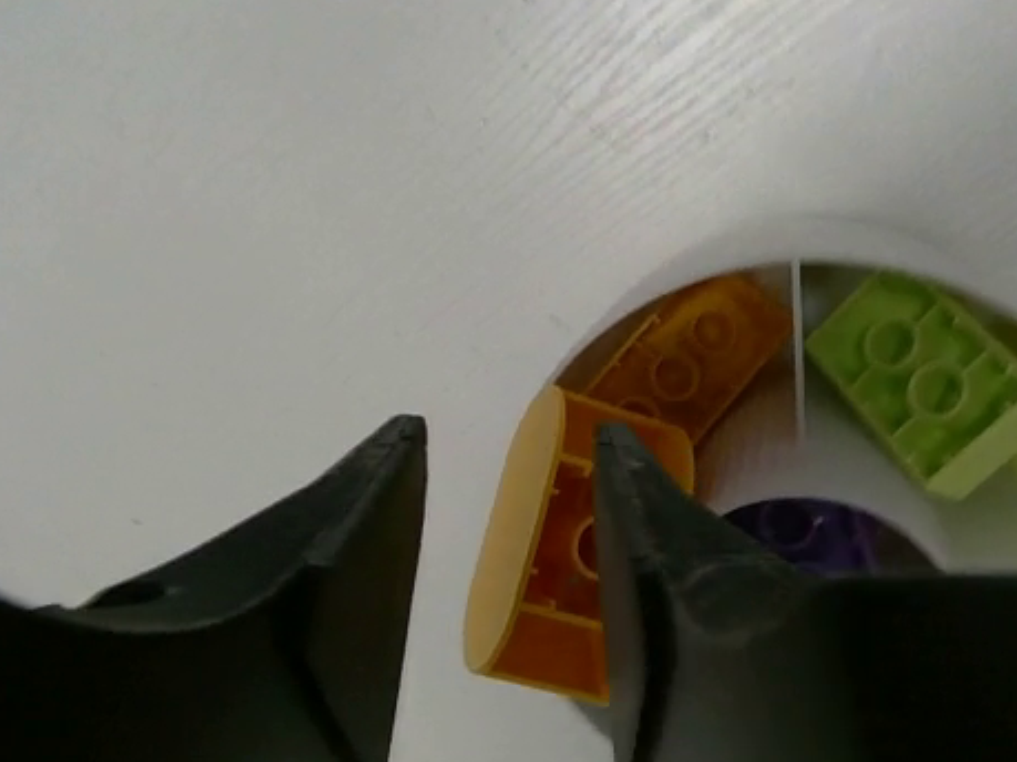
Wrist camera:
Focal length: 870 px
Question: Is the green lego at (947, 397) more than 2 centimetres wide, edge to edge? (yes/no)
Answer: Yes

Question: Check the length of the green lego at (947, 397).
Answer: 5.0 centimetres

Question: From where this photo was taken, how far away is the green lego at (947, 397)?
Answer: 18.9 centimetres

